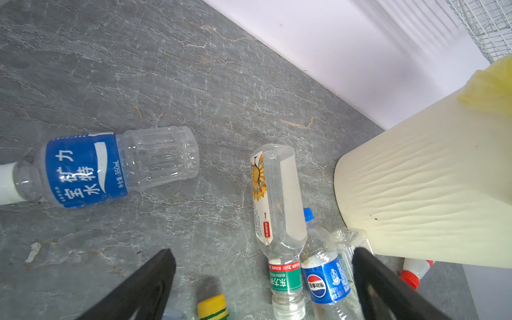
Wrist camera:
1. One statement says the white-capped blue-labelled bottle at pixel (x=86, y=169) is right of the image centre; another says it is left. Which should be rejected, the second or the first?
the first
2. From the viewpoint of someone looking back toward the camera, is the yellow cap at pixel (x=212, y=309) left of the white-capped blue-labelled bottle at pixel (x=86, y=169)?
yes
